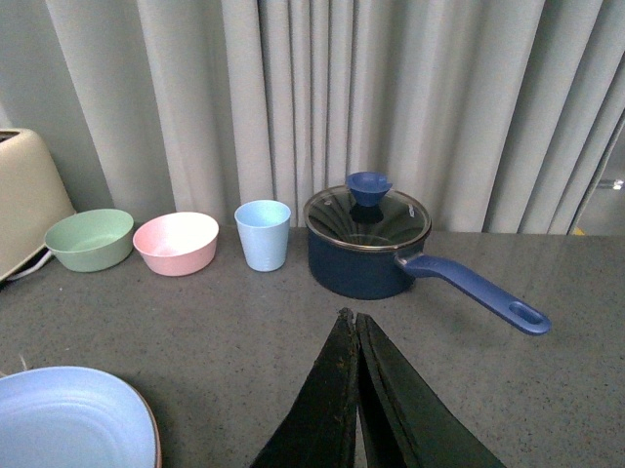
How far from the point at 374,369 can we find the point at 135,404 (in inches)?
12.84

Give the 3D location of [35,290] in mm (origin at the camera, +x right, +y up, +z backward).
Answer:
(-372, -69, -516)

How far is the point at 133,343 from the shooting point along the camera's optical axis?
441mm

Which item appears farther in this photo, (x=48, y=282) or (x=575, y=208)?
(x=575, y=208)

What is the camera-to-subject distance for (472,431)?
1.172 ft

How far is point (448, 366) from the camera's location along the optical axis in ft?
1.382

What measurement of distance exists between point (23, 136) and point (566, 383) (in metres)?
0.746

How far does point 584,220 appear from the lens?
2.158 ft

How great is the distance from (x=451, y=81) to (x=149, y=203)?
52.3 centimetres

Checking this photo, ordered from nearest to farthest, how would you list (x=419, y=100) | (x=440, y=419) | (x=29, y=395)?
(x=440, y=419) → (x=29, y=395) → (x=419, y=100)

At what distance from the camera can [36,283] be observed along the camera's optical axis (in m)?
0.528

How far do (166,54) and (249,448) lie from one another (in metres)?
0.475

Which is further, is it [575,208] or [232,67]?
[575,208]

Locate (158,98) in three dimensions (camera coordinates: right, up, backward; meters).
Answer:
(-0.216, 0.196, -0.541)

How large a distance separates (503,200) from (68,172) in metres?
0.718

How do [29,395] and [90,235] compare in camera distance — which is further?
[90,235]

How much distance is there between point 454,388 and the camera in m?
0.396

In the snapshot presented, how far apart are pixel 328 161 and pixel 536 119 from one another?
30.2 centimetres

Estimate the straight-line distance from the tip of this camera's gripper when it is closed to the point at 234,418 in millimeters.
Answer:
311

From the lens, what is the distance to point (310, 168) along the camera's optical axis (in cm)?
60.6

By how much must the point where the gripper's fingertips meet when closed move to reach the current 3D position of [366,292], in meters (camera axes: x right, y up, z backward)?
(0.061, -0.046, -0.400)

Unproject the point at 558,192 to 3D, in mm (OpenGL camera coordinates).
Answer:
(391, 74, -614)

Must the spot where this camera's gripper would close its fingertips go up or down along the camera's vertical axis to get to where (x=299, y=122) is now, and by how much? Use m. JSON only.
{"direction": "up", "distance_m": 0.190}

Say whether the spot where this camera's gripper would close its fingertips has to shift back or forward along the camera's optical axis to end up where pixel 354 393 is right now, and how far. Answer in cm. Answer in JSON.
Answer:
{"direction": "back", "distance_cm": 2.8}

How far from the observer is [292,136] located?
1.884ft

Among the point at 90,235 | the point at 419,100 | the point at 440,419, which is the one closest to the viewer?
the point at 440,419

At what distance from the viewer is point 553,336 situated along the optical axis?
0.460m
